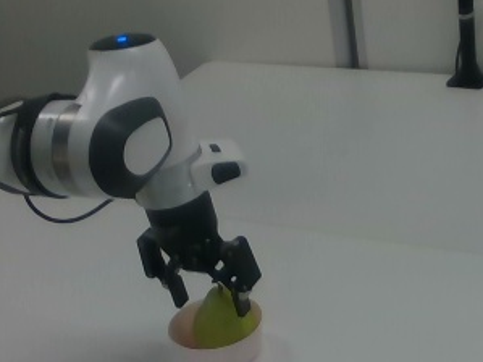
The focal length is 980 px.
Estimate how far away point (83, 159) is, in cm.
93.2
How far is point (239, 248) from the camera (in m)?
1.110
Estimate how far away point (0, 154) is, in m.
0.969
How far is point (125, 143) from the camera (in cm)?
94.1
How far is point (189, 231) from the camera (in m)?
1.091
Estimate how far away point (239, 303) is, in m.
1.156
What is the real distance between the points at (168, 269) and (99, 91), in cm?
26.9
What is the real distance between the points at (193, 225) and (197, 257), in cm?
4.9
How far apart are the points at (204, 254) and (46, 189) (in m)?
0.207
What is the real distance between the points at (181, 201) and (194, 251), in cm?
8.5
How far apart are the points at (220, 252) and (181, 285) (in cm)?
9.7
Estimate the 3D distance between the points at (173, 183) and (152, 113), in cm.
10.0
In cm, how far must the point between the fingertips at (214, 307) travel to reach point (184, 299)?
4.5
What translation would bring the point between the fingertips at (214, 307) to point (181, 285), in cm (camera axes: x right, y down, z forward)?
-4.1, -2.8, 1.2
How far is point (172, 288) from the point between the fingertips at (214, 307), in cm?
5.6
